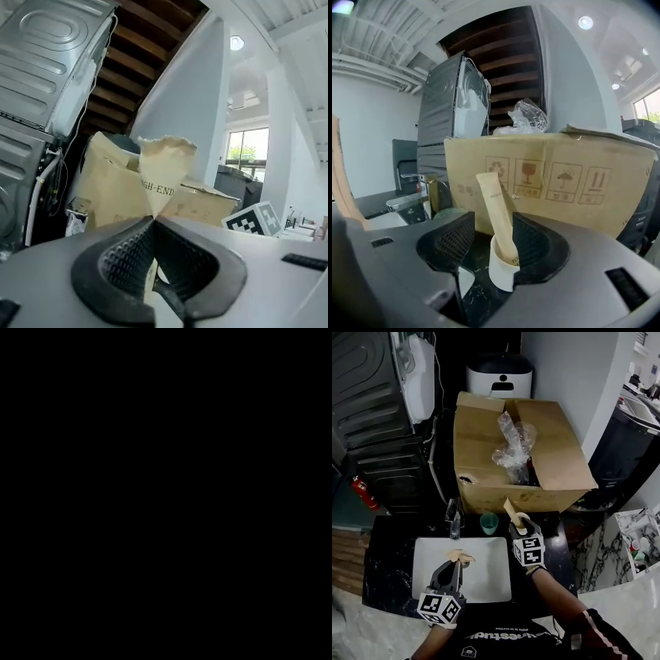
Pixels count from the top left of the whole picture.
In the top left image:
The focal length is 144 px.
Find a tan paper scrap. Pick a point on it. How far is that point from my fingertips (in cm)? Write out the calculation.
Where the fingertips would meet: at (158, 214), depth ≈ 11.0 cm
Tan paper scrap: at (165, 168), depth ≈ 11.0 cm
Ahead = object depth - fingertip depth = 11.0 - 11.0 = 0.0 cm
Right of the fingertips ≈ 0.5 cm
Down from the fingertips ≈ -3.7 cm
Distance = sqrt(ahead^2 + right^2 + down^2) = sqrt(0.0^2 + 0.5^2 + (-3.7)^2) = 3.7 cm
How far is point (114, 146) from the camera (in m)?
0.832
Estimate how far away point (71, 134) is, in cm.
88.3
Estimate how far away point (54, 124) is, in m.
0.564
